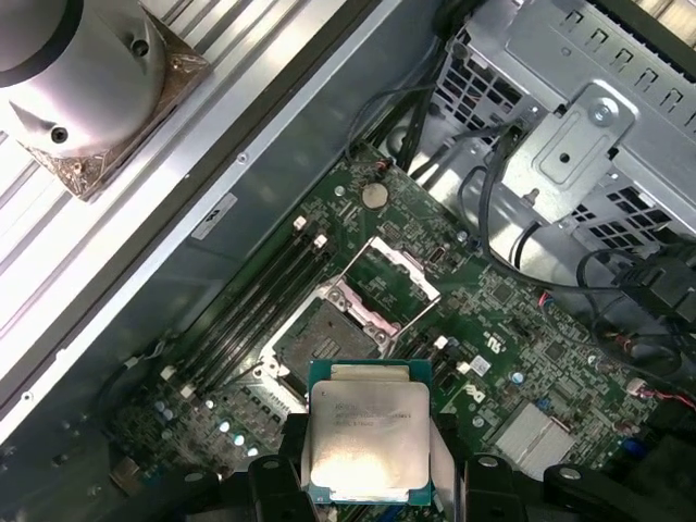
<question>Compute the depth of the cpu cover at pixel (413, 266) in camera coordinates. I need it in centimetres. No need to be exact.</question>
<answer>The camera is 33 cm from the cpu cover at pixel (413, 266).</answer>
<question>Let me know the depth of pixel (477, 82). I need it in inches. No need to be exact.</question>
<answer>It's roughly 11 in from the lens.</answer>
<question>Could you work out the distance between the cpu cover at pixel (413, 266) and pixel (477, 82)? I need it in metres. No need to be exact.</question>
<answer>The distance is about 0.14 m.</answer>
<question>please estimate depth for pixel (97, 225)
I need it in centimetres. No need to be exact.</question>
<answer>Close to 37 cm.</answer>
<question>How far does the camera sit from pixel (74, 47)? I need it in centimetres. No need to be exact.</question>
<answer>28 cm, roughly.</answer>
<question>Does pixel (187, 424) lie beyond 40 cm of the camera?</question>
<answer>nope</answer>
